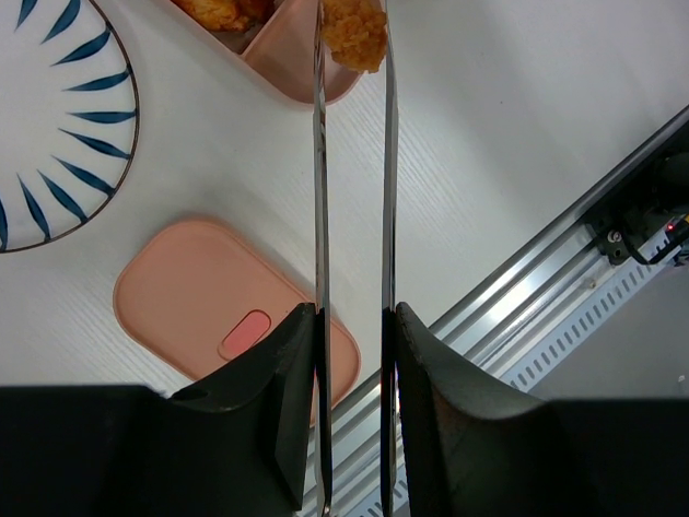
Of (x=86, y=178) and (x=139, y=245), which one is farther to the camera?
(x=139, y=245)

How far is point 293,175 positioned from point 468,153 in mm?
159

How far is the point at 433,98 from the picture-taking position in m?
0.364

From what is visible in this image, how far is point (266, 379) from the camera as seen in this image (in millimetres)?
84

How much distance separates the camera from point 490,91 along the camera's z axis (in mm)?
375

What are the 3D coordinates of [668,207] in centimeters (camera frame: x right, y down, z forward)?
(32.0, -5.1, 41.3)

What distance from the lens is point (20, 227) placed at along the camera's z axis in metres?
0.301

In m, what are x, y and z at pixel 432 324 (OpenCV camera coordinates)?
(0.085, 0.063, 0.410)

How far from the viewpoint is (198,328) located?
309 mm

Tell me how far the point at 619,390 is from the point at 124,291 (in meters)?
0.522

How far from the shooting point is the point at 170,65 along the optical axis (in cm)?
31.0

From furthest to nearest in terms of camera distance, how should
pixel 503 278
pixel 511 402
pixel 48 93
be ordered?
pixel 503 278 → pixel 48 93 → pixel 511 402

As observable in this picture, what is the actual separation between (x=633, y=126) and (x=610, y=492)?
0.496 metres

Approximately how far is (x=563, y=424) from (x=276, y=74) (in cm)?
33.4

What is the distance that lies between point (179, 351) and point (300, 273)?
0.114m

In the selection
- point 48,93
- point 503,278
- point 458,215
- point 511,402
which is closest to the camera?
point 511,402

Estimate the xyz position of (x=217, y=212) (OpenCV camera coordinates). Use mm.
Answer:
(-101, -36, 341)

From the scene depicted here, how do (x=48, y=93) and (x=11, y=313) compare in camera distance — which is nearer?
(x=48, y=93)

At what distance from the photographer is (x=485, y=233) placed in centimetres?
40.3

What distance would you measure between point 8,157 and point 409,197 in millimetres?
301

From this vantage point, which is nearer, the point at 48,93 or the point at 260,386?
the point at 260,386

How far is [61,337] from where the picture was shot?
0.331m

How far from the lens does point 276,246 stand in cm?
35.8
